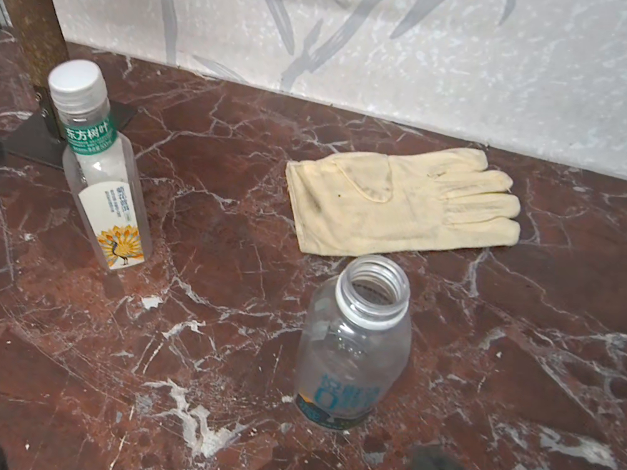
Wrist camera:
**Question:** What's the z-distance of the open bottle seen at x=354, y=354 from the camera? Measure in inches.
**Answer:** 10.9 inches

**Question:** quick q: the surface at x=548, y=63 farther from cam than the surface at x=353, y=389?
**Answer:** yes

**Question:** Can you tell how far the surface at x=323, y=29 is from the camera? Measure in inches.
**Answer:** 23.6 inches

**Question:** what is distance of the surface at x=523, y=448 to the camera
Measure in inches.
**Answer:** 15.5 inches

